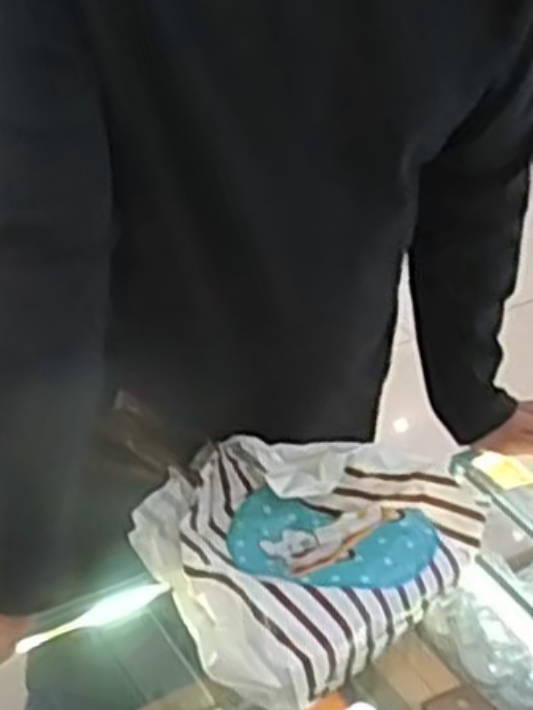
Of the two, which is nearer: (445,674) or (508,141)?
(508,141)

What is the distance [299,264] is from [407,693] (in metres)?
0.59

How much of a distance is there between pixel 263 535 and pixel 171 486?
3.88 inches

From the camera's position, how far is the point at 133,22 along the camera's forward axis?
0.74m

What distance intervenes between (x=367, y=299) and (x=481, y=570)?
0.918 feet

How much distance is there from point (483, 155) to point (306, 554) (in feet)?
1.38

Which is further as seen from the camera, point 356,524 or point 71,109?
point 356,524

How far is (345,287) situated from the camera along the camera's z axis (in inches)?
37.56

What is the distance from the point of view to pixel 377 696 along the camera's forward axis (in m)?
1.24

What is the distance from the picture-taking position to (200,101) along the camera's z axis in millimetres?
788

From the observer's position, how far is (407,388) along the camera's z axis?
46.99 inches

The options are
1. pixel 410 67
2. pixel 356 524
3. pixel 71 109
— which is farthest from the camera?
pixel 356 524

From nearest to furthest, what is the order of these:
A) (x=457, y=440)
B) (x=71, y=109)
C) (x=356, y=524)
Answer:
(x=71, y=109) → (x=356, y=524) → (x=457, y=440)

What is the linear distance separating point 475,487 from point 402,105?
44.3 cm

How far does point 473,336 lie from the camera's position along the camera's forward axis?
1147mm

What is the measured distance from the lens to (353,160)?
872 millimetres

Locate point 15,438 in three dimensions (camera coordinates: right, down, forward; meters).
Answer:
(-0.207, 0.069, 0.839)

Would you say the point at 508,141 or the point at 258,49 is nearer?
the point at 258,49

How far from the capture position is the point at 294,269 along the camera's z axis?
0.91 m

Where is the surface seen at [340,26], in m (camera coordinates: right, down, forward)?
(0.054, -0.245, 0.808)

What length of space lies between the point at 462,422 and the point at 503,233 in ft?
0.70

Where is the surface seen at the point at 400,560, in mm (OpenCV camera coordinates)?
(117, 180, 911)

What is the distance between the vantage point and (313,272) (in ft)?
3.03
